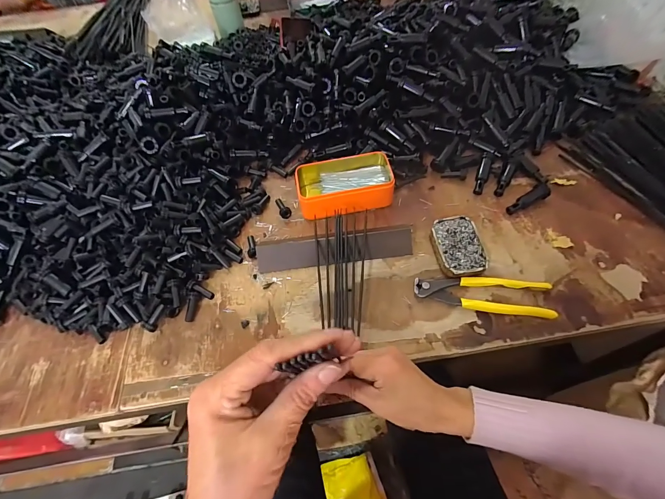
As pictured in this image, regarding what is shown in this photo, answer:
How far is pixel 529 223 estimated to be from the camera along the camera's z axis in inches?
18.73

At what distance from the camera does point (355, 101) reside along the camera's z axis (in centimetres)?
55.5

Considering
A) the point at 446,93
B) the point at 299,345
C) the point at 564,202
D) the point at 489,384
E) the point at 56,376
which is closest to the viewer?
the point at 299,345

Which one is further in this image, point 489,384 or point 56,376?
point 489,384

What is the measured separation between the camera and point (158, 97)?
53.1cm

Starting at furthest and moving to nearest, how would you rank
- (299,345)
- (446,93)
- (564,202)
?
1. (446,93)
2. (564,202)
3. (299,345)

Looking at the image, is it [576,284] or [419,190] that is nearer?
[576,284]

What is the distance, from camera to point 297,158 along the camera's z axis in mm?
575

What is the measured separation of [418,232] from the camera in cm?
48.6

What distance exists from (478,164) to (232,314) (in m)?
0.431

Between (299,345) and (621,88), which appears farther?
(621,88)

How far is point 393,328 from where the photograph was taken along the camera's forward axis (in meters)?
0.417

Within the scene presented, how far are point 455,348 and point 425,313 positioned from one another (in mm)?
53

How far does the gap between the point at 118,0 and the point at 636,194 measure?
49.16 inches

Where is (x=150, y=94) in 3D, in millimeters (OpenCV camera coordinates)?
(-294, -250, 534)

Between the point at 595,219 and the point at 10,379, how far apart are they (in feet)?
2.637

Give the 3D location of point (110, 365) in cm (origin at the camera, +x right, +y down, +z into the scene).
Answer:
(-28.0, 14.6, 41.7)

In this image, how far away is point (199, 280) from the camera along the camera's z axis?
46.0cm

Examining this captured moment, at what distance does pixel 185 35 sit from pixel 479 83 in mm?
648

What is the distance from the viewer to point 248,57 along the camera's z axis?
2.093 ft

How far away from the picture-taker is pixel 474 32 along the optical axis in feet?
1.827

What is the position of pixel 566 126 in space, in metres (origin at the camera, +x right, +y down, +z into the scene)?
(0.384, -0.203, 0.543)

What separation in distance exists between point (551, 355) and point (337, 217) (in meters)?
0.813
